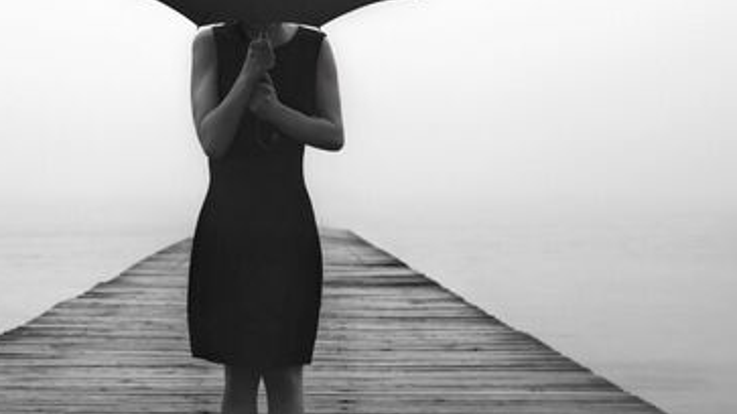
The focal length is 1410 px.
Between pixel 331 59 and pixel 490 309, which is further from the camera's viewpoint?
pixel 490 309

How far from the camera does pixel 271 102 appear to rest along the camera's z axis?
3529 millimetres

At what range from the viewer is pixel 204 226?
3.78 metres

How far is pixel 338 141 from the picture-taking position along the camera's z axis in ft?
12.0

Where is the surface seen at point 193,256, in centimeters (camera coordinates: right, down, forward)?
(-47, 13, 377)

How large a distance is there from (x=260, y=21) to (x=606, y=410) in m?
4.20

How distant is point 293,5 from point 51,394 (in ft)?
15.0

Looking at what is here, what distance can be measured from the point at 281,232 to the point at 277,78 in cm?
41

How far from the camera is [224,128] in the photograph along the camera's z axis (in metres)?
3.56

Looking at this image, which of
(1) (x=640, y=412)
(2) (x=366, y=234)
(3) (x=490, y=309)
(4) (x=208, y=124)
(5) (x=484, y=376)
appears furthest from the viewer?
(2) (x=366, y=234)

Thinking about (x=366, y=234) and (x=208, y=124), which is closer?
(x=208, y=124)

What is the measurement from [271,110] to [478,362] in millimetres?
5868

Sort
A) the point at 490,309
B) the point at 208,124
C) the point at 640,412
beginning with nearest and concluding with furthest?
the point at 208,124
the point at 640,412
the point at 490,309

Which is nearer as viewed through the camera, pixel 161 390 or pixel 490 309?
pixel 161 390

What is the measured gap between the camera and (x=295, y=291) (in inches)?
148

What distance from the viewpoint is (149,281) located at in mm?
16821

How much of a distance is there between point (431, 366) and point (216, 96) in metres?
5.55

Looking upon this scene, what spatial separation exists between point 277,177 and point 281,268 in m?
0.24

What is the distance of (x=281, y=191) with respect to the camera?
3.73m

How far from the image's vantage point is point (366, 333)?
35.8 feet

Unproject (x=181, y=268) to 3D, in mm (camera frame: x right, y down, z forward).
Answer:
(-2610, 869, 19584)

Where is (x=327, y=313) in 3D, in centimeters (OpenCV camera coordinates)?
(-37, 96, 1269)

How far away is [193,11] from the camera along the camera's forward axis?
355cm
